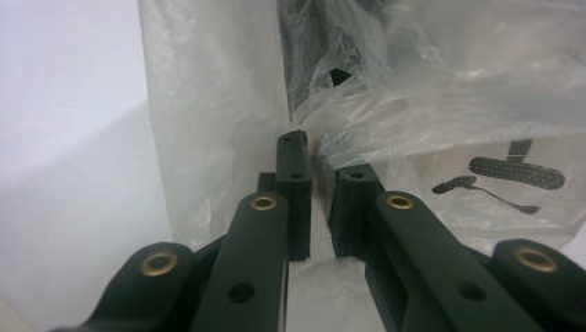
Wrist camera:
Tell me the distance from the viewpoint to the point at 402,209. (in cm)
7.4 cm
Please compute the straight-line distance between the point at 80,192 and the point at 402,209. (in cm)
17.2 cm
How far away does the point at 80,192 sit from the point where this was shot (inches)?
6.5 in
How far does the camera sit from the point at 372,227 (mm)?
78 mm
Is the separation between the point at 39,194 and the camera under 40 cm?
yes
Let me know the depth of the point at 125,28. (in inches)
10.2 in
